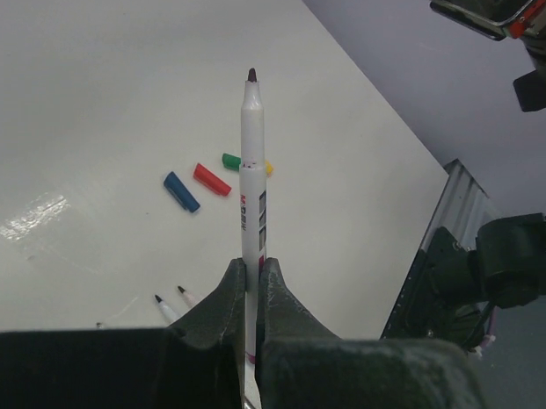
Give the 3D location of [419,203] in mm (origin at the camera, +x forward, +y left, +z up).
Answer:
(533, -230, 2)

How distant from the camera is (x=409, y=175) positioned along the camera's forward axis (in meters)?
0.55

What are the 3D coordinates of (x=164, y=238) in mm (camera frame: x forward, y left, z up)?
(295, 93, -29)

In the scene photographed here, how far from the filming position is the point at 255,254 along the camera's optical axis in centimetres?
13.6

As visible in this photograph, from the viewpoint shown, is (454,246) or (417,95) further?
(417,95)

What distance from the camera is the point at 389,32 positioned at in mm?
586

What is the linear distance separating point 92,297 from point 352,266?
0.27m

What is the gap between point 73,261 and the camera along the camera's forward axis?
251 millimetres

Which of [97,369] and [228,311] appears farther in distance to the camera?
[228,311]

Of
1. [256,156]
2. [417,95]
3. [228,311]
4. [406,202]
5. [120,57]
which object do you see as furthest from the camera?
[417,95]

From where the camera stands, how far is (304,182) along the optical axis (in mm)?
415

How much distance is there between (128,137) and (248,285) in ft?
0.85

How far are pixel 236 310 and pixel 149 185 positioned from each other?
0.24 meters

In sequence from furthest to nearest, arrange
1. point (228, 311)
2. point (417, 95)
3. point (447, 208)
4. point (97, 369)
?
1. point (417, 95)
2. point (447, 208)
3. point (228, 311)
4. point (97, 369)

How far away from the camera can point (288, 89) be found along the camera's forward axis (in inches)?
18.64

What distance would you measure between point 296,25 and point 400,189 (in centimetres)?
30.9

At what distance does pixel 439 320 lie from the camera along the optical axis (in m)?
0.43

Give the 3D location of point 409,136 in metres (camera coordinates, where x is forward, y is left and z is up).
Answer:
(0.602, -0.241, 0.120)

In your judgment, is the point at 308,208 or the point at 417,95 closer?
the point at 308,208

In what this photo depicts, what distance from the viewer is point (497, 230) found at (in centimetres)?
37.8

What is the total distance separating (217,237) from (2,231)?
162 millimetres

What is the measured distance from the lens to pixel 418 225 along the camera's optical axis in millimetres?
507

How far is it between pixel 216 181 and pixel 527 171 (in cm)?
56.0
